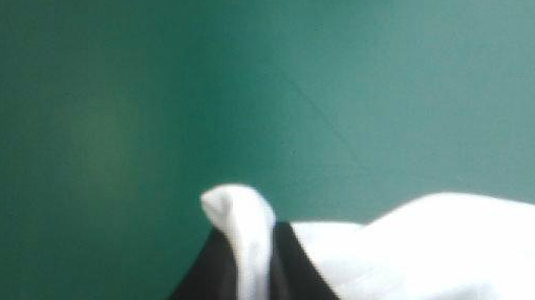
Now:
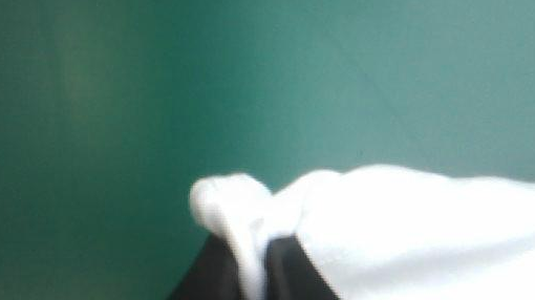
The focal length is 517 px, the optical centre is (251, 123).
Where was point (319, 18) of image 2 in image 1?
[256, 43]
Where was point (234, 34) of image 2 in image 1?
[183, 62]
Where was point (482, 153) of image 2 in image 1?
[399, 145]
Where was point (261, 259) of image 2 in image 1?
moved
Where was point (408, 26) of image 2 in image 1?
[332, 43]
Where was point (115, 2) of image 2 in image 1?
[84, 45]
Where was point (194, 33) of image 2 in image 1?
[149, 64]
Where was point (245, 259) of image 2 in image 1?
moved
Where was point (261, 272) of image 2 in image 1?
moved
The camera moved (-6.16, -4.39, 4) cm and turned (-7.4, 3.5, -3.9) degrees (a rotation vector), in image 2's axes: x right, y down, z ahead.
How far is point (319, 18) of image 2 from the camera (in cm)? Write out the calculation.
In image 1: (256, 43)
Lens distortion: small
Corrected for the turn = (256, 43) rotated by (7.4, -3.5, 3.9) degrees = (232, -28)
Shift in x = 232 - 319 = -87 px
Pixels from centre = 232 - 251 = -19 px
Depth = (focal length * move right - pixels from centre * move ahead) / shift = (517 * (-6.16) - (-19) * 4) / (-87) = (-3184.72 - (-76)) / (-87) = -3108.72 / (-87) = 35.7 cm
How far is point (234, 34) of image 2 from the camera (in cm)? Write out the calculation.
In image 1: (183, 62)
Lens distortion: small
Corrected for the turn = (183, 62) rotated by (7.4, -3.5, 3.9) degrees = (155, -14)
Shift in x = 155 - 234 = -79 px
Pixels from centre = 155 - 251 = -96 px
Depth = (focal length * move right - pixels from centre * move ahead) / shift = (517 * (-6.16) - (-96) * 4) / (-79) = (-3184.72 - (-384)) / (-79) = -2800.72 / (-79) = 35.5 cm
